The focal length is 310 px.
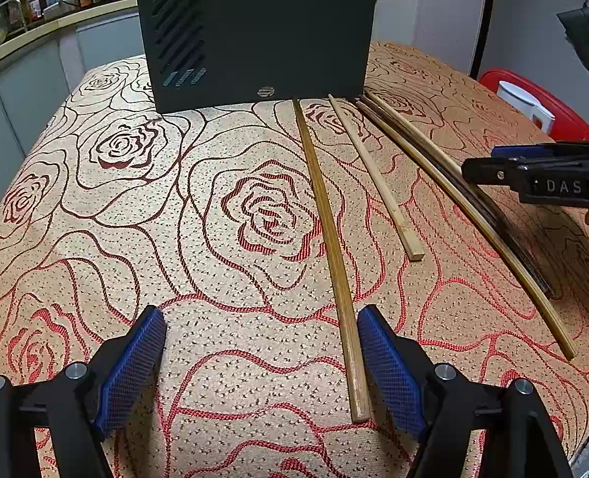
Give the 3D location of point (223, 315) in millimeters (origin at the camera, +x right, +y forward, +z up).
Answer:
(-29, 123, -33)

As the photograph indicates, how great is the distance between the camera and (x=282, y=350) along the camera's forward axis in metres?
0.116

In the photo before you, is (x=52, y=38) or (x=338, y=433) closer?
(x=338, y=433)

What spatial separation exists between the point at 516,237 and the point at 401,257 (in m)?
0.096

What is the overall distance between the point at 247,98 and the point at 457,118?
23.0cm

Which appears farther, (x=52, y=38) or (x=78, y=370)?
(x=52, y=38)

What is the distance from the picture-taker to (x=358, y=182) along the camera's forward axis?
191 mm

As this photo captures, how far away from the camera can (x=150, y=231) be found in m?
0.151

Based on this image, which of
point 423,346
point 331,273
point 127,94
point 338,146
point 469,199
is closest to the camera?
point 423,346

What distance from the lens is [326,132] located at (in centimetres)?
23.1

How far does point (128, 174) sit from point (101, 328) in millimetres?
114

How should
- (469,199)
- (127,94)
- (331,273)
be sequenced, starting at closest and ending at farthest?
(331,273) → (469,199) → (127,94)

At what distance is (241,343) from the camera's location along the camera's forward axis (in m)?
0.116

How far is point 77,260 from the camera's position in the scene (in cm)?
13.3

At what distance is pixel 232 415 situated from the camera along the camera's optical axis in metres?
0.096

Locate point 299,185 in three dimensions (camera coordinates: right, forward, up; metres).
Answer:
(0.003, 0.184, 0.032)

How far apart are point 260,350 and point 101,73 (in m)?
0.477

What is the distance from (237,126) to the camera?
0.229 meters

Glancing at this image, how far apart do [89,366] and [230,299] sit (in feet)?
0.226

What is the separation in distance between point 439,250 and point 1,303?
0.247 m

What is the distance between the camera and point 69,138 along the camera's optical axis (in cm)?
21.7

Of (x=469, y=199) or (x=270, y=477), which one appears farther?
(x=469, y=199)

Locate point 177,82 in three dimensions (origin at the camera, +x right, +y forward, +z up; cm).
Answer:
(-9.9, 22.9, 13.8)
